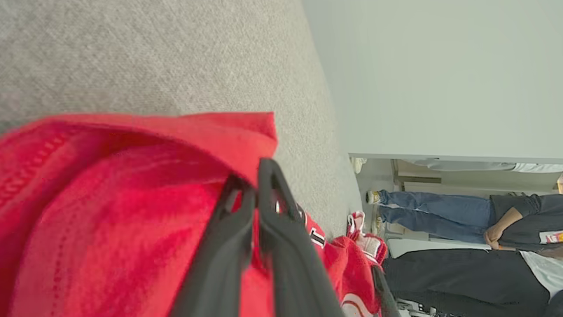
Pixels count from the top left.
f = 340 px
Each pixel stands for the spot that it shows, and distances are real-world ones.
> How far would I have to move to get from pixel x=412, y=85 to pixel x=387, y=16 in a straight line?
~16.4 centimeters
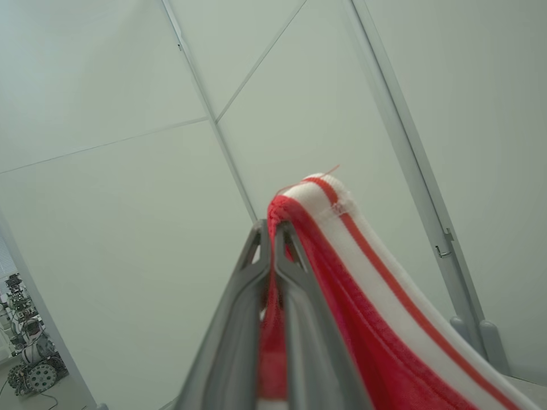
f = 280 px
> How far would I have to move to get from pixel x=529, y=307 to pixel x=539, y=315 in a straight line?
~2.0 centimeters
